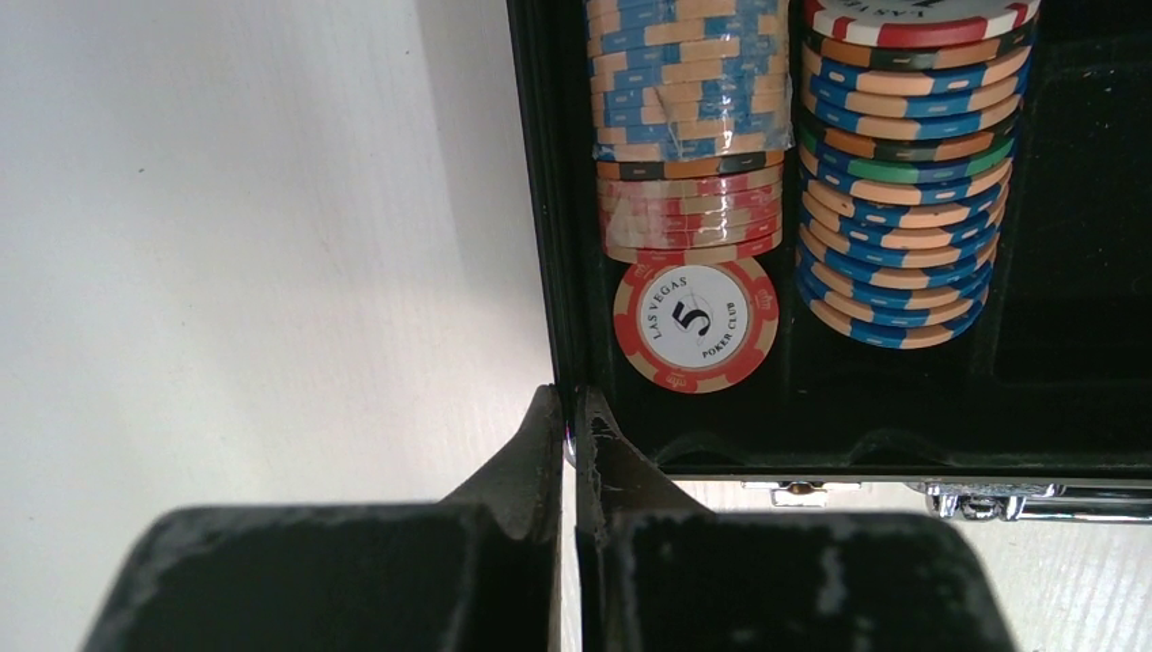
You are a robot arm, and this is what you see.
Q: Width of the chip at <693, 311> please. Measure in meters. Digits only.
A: 0.036
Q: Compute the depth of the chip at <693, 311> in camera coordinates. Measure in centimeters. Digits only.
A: 13.0
